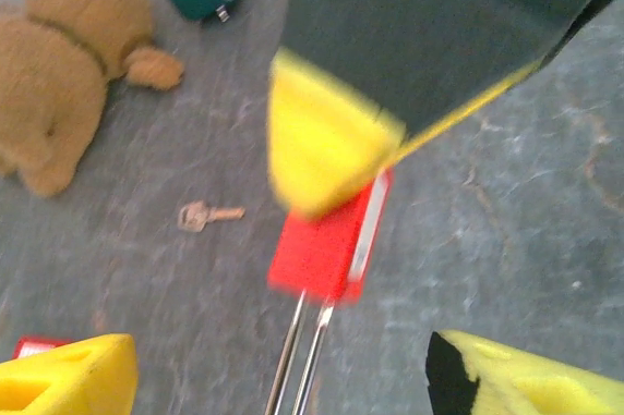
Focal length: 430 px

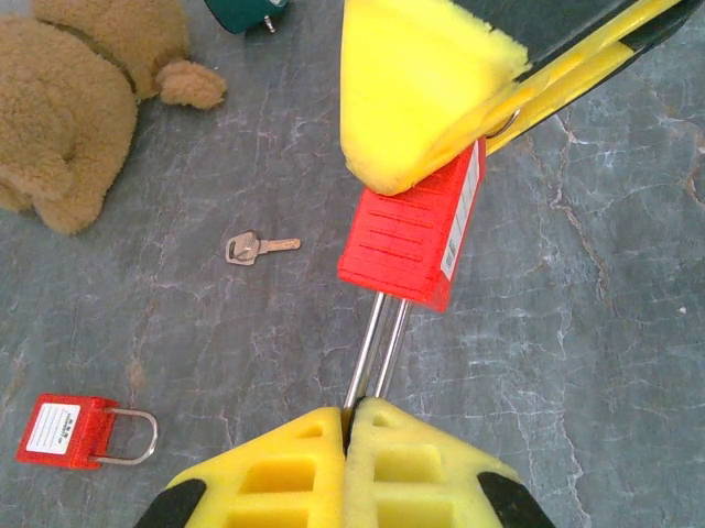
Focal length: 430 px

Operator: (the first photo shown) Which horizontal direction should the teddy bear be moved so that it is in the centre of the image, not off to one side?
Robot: right
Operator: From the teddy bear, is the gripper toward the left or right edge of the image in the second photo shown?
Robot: right
